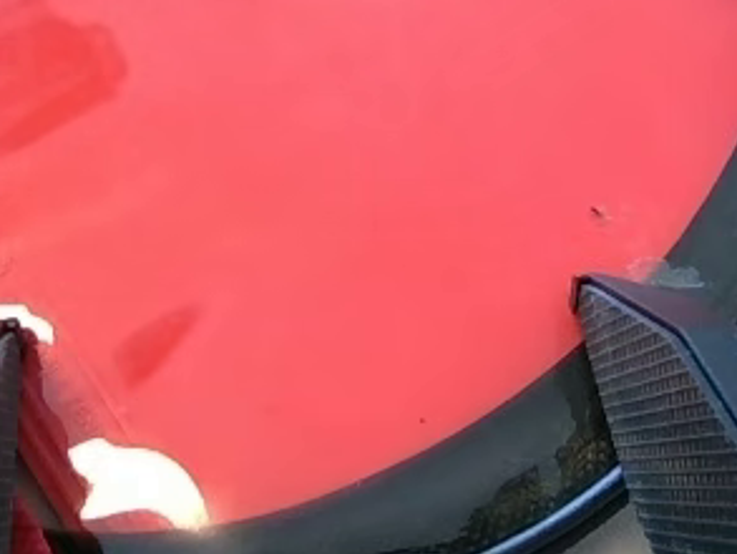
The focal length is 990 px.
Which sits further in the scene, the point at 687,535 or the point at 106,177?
the point at 106,177

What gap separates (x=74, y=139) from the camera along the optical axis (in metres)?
0.140

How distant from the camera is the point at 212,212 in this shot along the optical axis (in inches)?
5.39

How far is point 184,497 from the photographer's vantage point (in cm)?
12.4

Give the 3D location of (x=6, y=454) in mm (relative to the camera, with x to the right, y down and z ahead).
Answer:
(-41, 20, 109)

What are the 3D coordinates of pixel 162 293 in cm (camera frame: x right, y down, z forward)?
(-2.8, 0.2, 13.3)

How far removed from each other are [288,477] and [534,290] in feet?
0.134

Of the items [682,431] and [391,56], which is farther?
[391,56]

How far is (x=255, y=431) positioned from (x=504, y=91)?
60mm

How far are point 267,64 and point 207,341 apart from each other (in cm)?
4.2

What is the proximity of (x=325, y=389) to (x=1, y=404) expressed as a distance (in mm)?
41

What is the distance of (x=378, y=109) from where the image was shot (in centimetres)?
14.3

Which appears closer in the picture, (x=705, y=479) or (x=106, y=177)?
(x=705, y=479)

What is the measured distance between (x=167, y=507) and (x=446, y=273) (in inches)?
1.88

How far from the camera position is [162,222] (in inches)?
5.37

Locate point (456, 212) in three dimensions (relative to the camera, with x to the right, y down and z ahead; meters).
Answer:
(0.012, -0.009, 0.138)

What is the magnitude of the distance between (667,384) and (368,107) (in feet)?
0.202

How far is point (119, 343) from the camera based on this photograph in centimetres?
13.0

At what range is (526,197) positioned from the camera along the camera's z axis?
138 millimetres

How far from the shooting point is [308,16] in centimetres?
14.7

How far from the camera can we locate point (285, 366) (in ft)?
0.427
